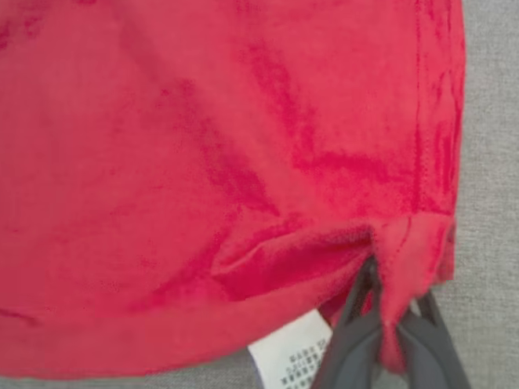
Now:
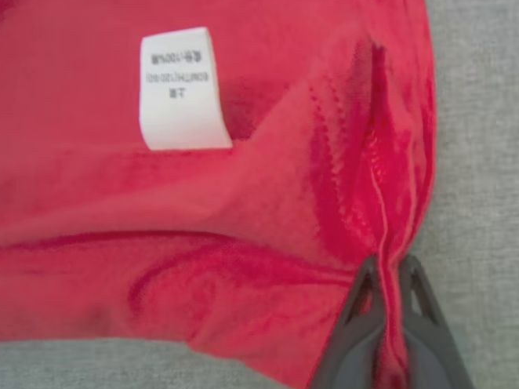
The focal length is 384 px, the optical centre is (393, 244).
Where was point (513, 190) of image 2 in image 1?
[514, 302]
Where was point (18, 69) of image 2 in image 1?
[111, 118]
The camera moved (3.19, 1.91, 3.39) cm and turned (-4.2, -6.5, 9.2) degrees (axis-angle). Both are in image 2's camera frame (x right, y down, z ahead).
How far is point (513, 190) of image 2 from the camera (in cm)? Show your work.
Match in image 1: (514, 302)
Lens distortion: small
With the camera's turn undone = (514, 302) rotated by (4.2, 6.5, -9.2) degrees = (569, 251)
Disparity in y = 251 - 190 = 61 px
Pixels from centre = 251 - 244 = 7 px
Depth = (focal length × move down - pixels from centre × move ahead) / disparity = (384 × 1.91 - 7 × 3.39) / 61 = (733.44 - 23.73) / 61 = 709.71 / 61 = 11.6 cm
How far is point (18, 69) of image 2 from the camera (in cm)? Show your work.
Match in image 1: (111, 118)
Lens distortion: too large to triangulate
Depth ≈ 14.2 cm
